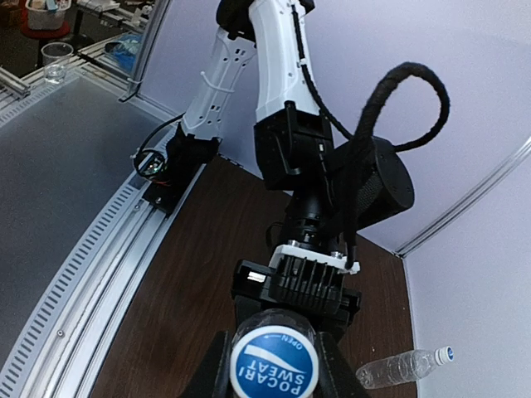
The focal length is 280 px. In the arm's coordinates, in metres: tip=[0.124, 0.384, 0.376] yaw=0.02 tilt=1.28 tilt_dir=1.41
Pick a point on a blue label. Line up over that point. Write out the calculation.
Blue label: pixel (274, 362)
Where the gripper would land: (274, 348)
Offset right in the picture ≈ -0.011 m
Offset up in the picture ≈ -0.011 m
Picture right, in the arm's axes = (cos(yaw), sin(yaw)) = (cos(0.02), sin(0.02)) = (1.000, 0.020)
Picture up, in the arm's axes = (-sin(yaw), cos(yaw)) = (-0.020, 1.000)
Move = offset right · picture right + offset up · picture up = -0.011 · (1.000, 0.020) + (-0.011) · (-0.020, 1.000) = (-0.011, -0.011) m
New position = tip + move = (0.124, 0.384) + (-0.011, -0.011) = (0.113, 0.373) m
Distance to move = √((-0.011)² + (-0.011)²) = 0.016 m
Lined up already (within 0.02 m)? 0.016 < 0.02, so yes
